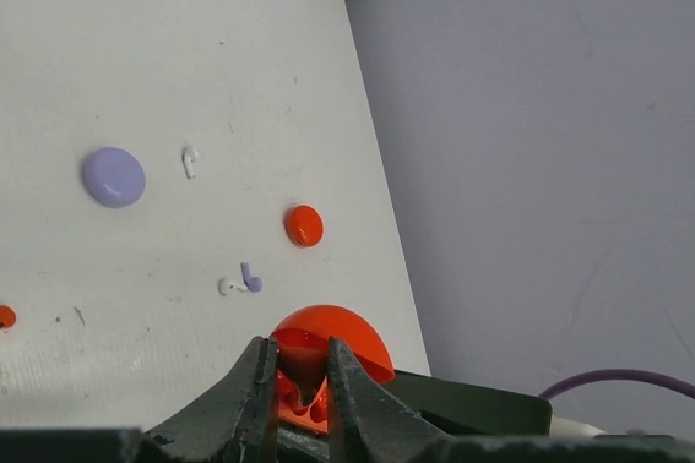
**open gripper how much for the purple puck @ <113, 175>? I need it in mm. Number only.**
48

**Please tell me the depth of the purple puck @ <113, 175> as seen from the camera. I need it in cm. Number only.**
39.0

